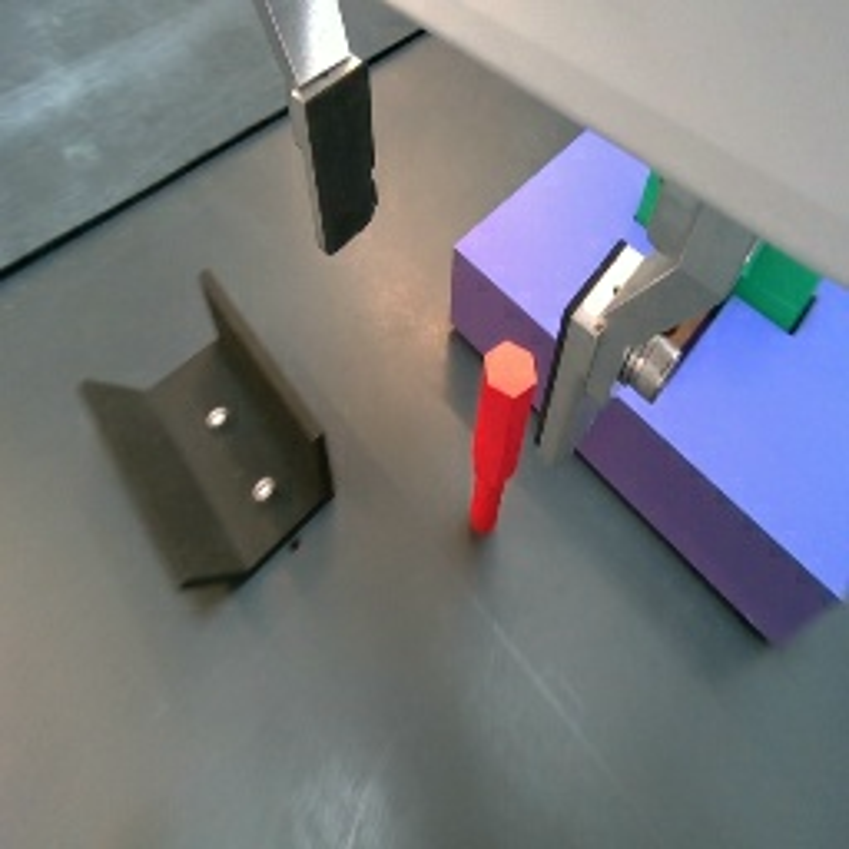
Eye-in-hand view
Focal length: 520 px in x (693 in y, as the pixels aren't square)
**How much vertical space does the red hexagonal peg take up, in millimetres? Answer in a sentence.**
The red hexagonal peg stands 100 mm high.

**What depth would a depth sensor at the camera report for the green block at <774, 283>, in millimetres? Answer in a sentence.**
The green block at <774, 283> sits 278 mm from the camera.

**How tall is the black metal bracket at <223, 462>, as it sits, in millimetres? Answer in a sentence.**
The black metal bracket at <223, 462> rises 48 mm from the table.

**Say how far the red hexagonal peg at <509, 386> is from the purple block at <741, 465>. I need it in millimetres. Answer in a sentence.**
The distance of the red hexagonal peg at <509, 386> from the purple block at <741, 465> is about 127 mm.

